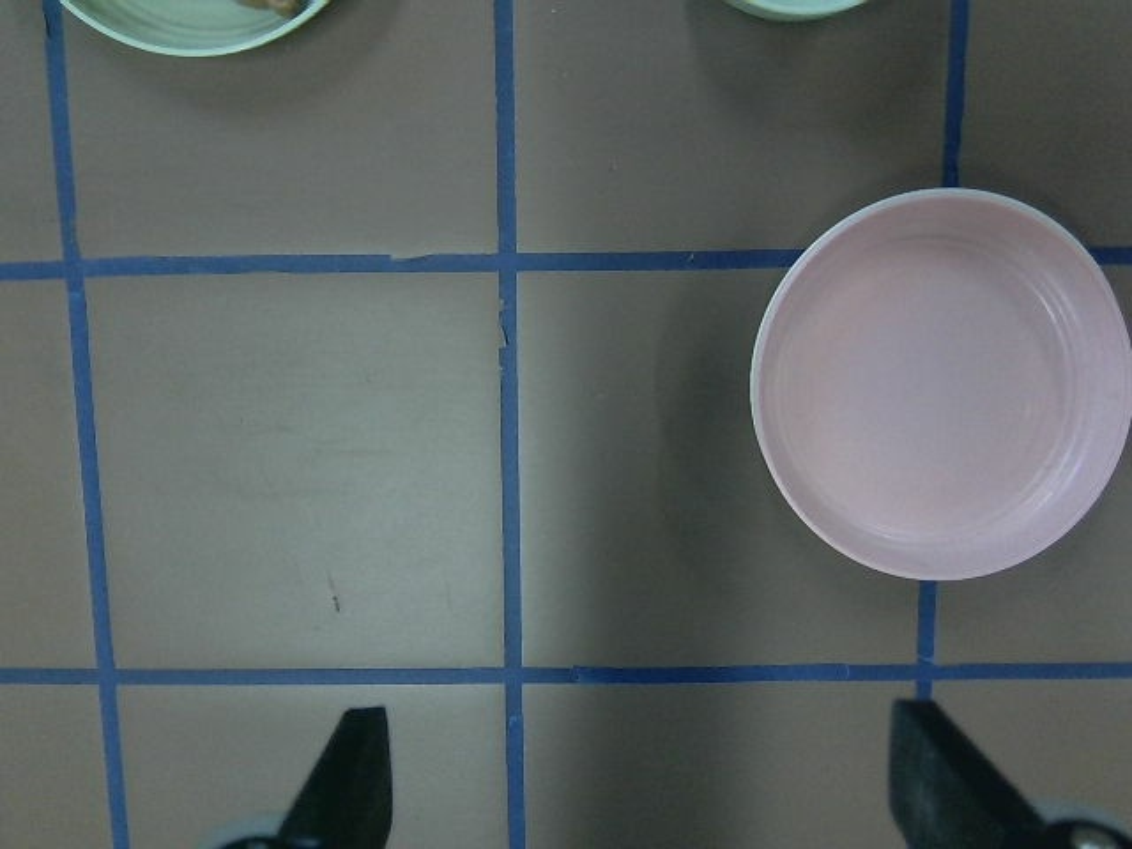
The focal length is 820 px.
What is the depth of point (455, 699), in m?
0.492
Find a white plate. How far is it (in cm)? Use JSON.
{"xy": [941, 372], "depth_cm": 45.4}
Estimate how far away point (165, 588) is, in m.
0.484
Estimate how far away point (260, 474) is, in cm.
47.5
